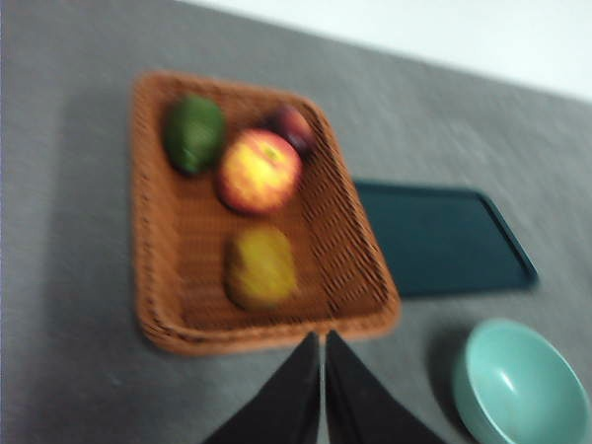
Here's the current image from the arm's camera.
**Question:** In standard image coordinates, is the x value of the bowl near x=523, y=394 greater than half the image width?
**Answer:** yes

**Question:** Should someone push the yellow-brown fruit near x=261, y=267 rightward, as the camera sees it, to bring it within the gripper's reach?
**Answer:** yes

